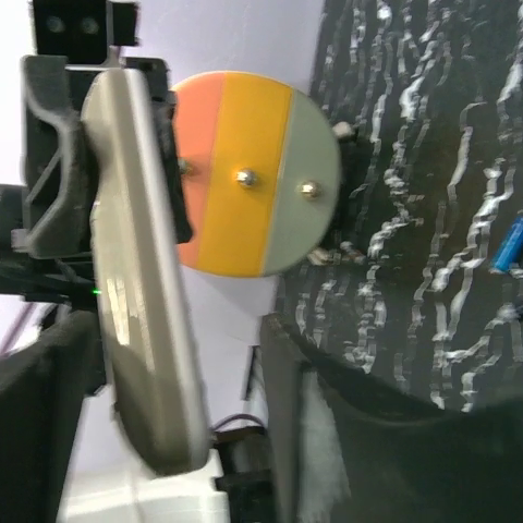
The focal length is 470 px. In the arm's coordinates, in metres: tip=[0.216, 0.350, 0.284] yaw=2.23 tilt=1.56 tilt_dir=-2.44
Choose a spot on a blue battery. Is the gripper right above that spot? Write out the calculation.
Blue battery: pixel (511, 250)
Going straight down, the gripper lands: right of the picture
Offset right in the picture ≈ -0.065 m
Offset up in the picture ≈ 0.133 m
Picture right, in the arm's axes = (cos(yaw), sin(yaw)) = (cos(2.23), sin(2.23)) = (-0.612, 0.790)
Picture up, in the arm's axes = (-sin(yaw), cos(yaw)) = (-0.790, -0.612)
Move = offset right × picture right + offset up × picture up = -0.065 × (-0.612, 0.790) + 0.133 × (-0.790, -0.612) = (-0.065, -0.133) m
Target = tip + move = (0.216, 0.350) + (-0.065, -0.133) = (0.151, 0.217) m
Length of the move = √((-0.065)² + (-0.133)²) = 0.148 m
Lined up (within 0.02 m)? 0.148 ≥ 0.02, so no
